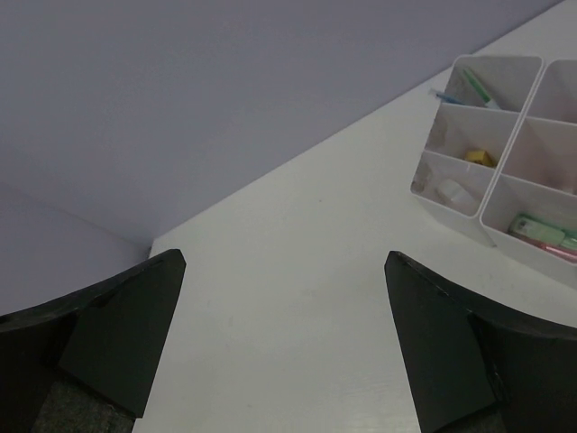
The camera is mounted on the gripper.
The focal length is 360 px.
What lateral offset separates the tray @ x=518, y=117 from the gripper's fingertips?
0.209 m right, approximately.
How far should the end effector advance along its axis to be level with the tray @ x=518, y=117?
Around 0.195 m forward.
